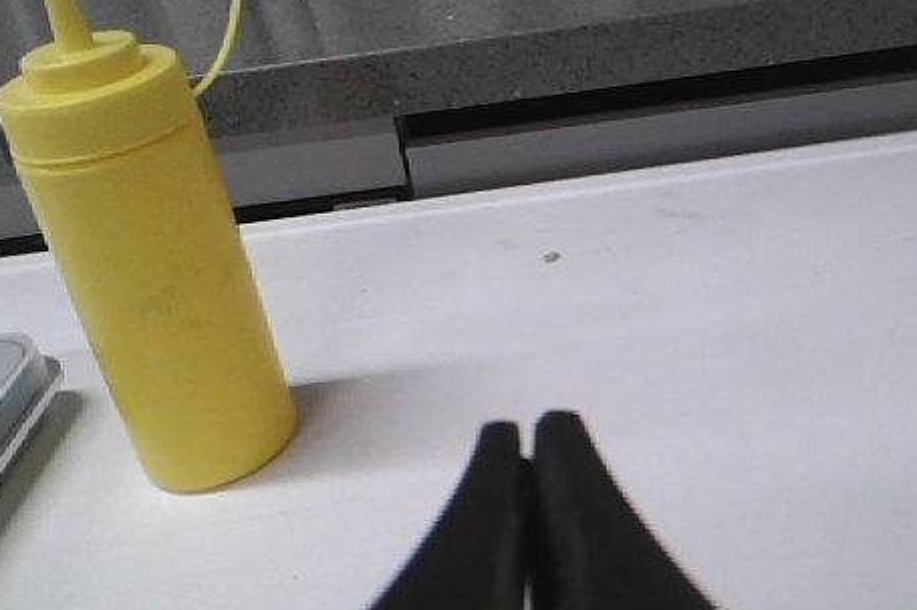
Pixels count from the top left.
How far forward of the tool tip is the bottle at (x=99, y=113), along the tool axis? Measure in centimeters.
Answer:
20.3
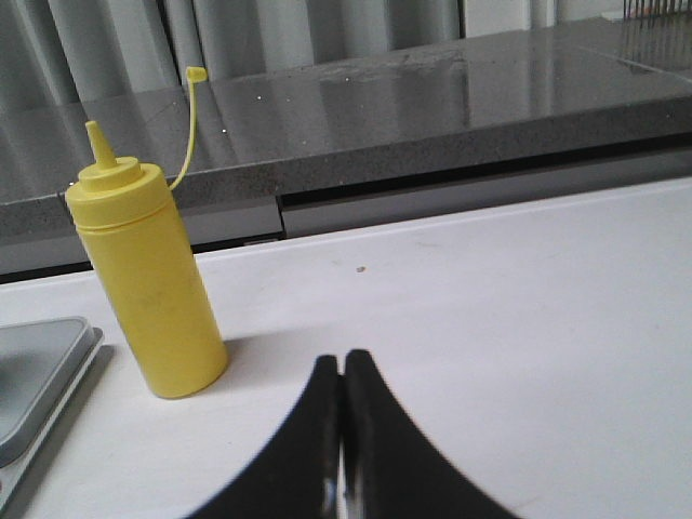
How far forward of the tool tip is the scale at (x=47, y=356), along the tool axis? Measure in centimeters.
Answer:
25.3
